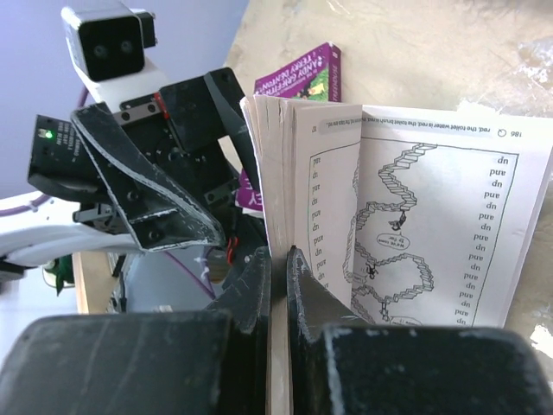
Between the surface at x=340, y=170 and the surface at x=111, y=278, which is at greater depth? surface at x=111, y=278
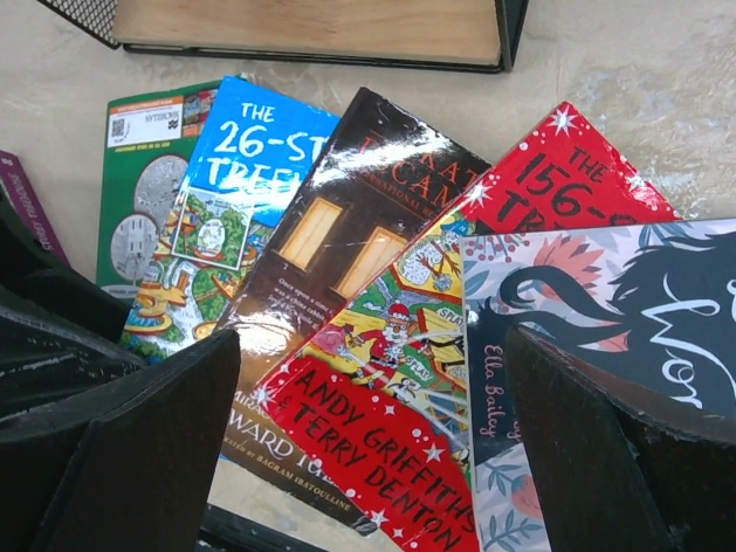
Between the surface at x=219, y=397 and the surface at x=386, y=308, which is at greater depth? surface at x=386, y=308
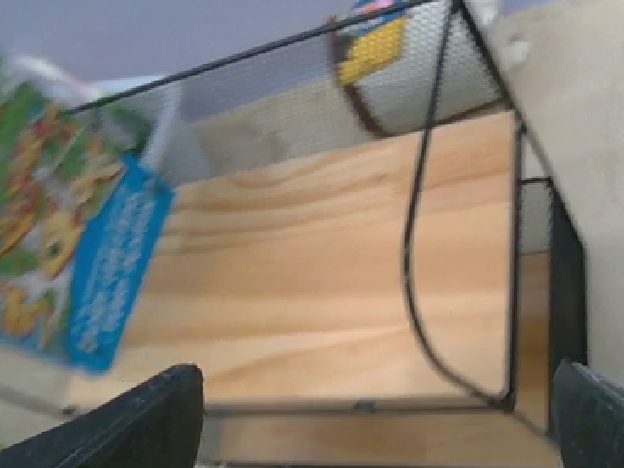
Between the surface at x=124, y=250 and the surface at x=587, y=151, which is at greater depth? surface at x=587, y=151
